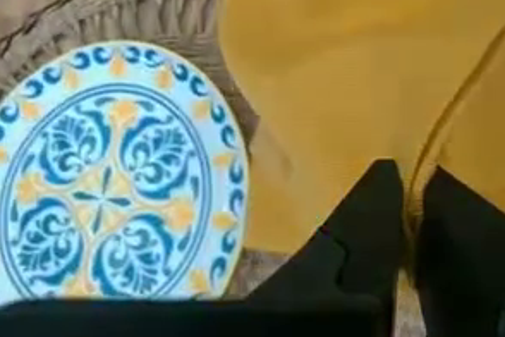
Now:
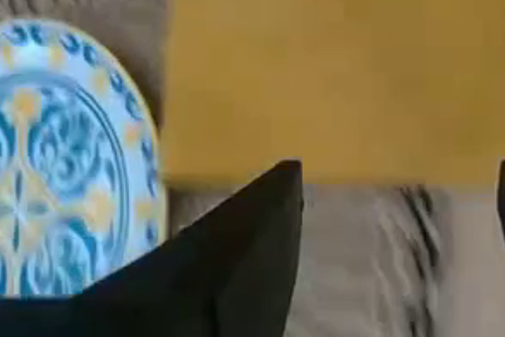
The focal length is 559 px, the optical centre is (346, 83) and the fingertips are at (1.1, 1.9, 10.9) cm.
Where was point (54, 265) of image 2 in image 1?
[129, 251]
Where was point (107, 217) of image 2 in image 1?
[185, 221]
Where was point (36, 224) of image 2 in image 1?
[118, 214]
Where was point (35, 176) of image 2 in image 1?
[123, 174]
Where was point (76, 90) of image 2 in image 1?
[175, 110]
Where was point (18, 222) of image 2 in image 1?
[100, 210]
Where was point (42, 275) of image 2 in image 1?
[116, 258]
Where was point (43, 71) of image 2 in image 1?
[148, 88]
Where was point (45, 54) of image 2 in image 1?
[153, 74]
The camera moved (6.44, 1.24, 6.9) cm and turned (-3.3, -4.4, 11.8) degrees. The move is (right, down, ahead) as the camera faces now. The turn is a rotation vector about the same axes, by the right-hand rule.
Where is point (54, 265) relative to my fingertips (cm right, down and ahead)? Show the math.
In image 1: (129, 251)
Lens distortion: small
Corrected for the turn = (129, 251) rotated by (3.3, 4.4, -11.8) degrees = (214, 248)
Disparity in x = 214 - 54 = 160 px
Pixels from centre = 214 - 346 = -132 px
Depth = (focal length * move right - pixels from centre * move ahead) / disparity = (559 * 6.44 - (-132) * 6.9) / 160 = (3599.96 - (-910.8)) / 160 = 4510.76 / 160 = 28.2 cm
Right of the camera ≈ -14.9 cm
Down from the camera ≈ 9.3 cm
Offset = (right, down, depth) - fingertips = (-14.9, 9.3, 28.2) - (1.1, 1.9, 10.9) = (-16.0, 7.4, 17.3) cm
Would the fingertips close on that exact spot? no
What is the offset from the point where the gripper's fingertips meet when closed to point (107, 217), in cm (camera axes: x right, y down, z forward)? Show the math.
In image 1: (185, 221)
Lens distortion: small
Corrected for the turn = (185, 221) rotated by (3.3, 4.4, -11.8) degrees = (259, 210)
Disparity in x = 259 - 107 = 152 px
Pixels from centre = 259 - 346 = -87 px
Depth = (focal length * move right - pixels from centre * move ahead) / disparity = (559 * 6.44 - (-87) * 6.9) / 152 = (3599.96 - (-600.3)) / 152 = 4200.26 / 152 = 27.6 cm
Right of the camera = (x - centre x) * depth / focal length = (107 - 346) * 27.6 / 559 = -11.8 cm
Down from the camera = (y - centre y) * depth / focal length = (217 - 83) * 27.6 / 559 = 6.6 cm
Offset = (right, down, depth) - fingertips = (-11.8, 6.6, 27.6) - (1.1, 1.9, 10.9) = (-12.9, 4.7, 16.7) cm
Would the fingertips close on that exact spot? no
